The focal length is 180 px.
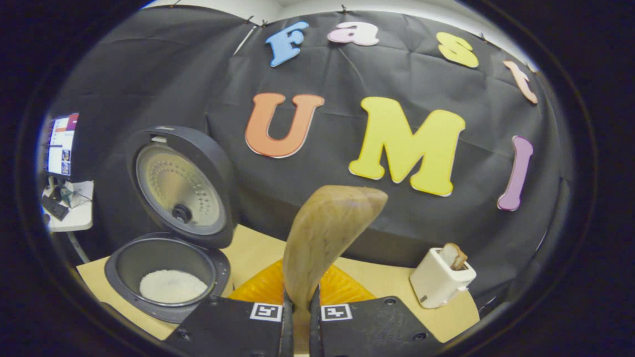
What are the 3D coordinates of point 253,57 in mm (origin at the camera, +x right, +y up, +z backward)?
(-338, 812, -795)

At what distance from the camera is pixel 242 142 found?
2.485ft

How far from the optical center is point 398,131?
1.780 ft

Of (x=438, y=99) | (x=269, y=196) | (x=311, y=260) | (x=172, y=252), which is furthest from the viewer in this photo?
(x=269, y=196)

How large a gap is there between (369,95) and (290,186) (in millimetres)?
481

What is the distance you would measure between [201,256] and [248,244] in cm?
34.4

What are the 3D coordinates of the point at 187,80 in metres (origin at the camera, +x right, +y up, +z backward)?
(-0.690, 0.651, -0.683)

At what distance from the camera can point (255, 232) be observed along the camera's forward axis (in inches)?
26.67

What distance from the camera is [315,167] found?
65.1 cm

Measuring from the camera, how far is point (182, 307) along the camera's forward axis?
0.125 meters

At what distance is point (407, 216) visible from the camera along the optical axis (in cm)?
53.7

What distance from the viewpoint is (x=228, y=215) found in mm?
246

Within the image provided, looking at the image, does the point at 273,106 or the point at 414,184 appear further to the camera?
the point at 273,106

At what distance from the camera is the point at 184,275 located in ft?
0.793

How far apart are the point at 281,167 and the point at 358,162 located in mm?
289

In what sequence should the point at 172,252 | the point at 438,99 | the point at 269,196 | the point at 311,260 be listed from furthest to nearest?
the point at 269,196 > the point at 438,99 > the point at 172,252 > the point at 311,260

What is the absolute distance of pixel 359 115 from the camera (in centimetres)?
60.4

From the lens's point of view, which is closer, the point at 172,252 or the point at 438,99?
the point at 172,252

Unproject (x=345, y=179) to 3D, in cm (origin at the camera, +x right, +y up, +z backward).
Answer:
(9.4, -0.4, -61.8)

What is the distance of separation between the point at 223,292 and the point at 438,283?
1.746ft

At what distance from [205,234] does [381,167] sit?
1.746 ft

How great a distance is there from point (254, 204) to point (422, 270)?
28.71 inches

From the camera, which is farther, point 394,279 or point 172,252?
point 394,279
